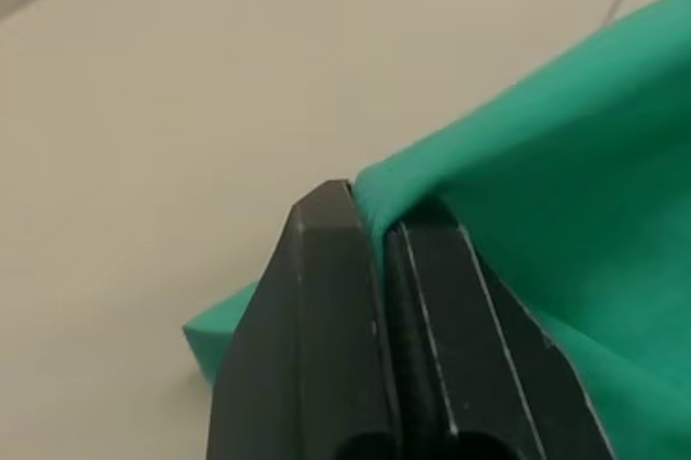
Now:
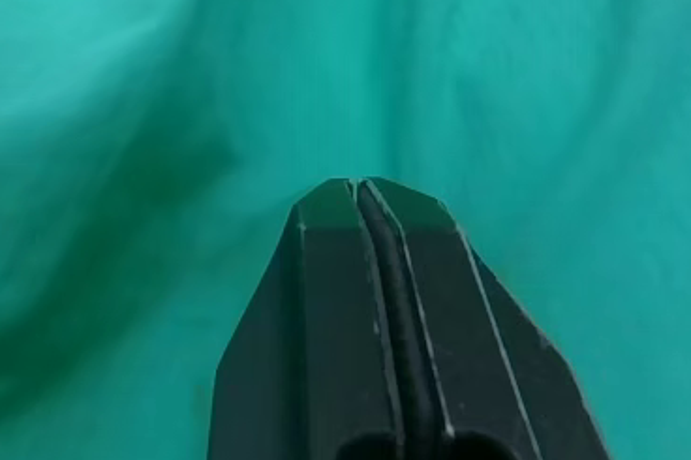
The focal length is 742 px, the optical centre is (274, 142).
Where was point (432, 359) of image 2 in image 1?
on the gripper
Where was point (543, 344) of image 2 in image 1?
on the gripper
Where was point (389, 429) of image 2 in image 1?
on the gripper
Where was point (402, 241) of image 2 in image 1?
on the gripper
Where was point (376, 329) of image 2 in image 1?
on the gripper
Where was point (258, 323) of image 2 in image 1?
on the gripper
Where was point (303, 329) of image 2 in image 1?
on the gripper
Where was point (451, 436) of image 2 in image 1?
on the gripper
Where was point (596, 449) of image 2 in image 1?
on the gripper
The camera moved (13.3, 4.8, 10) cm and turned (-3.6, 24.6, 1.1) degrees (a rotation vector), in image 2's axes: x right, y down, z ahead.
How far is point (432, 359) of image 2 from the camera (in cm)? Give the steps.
Same point in image 1: it moves with the camera, so can't triangulate
Estimated depth: about 6.1 cm
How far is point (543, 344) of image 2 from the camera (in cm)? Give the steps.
Same point in image 1: it moves with the camera, so can't triangulate
Estimated depth: about 6.5 cm
